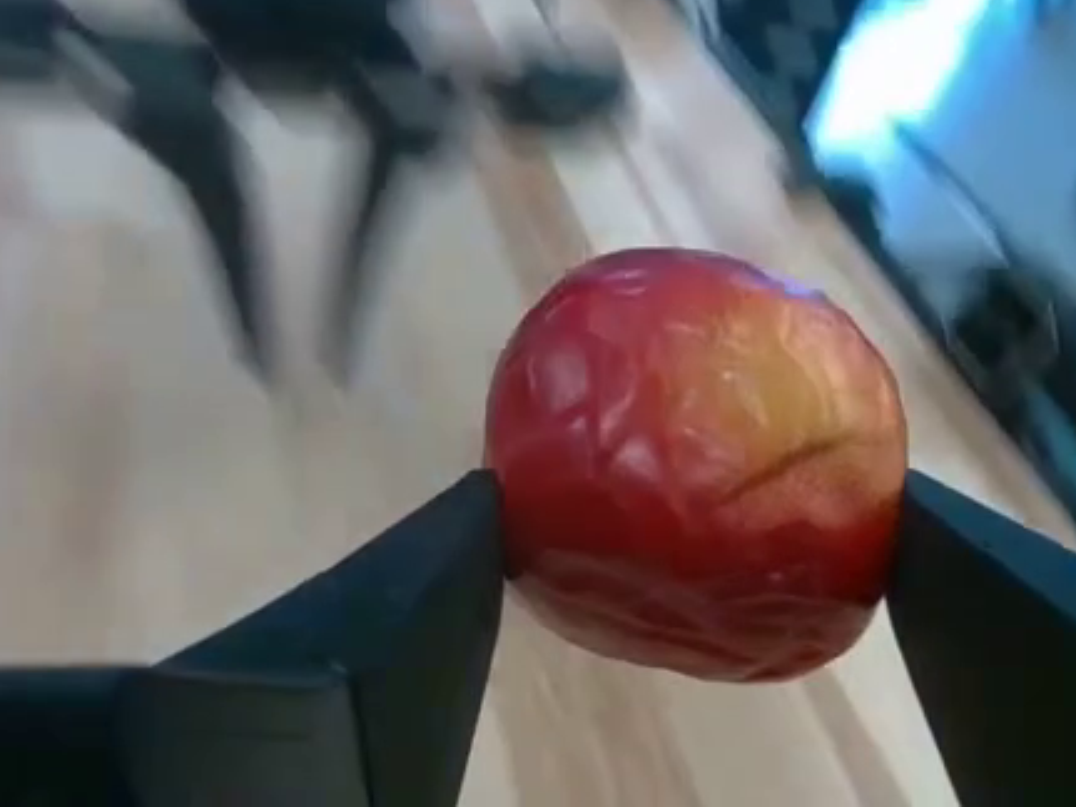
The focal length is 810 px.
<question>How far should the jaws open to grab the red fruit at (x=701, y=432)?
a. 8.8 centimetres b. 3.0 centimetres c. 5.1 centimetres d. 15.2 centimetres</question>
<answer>c. 5.1 centimetres</answer>
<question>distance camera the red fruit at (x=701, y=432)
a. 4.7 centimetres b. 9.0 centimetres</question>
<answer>b. 9.0 centimetres</answer>
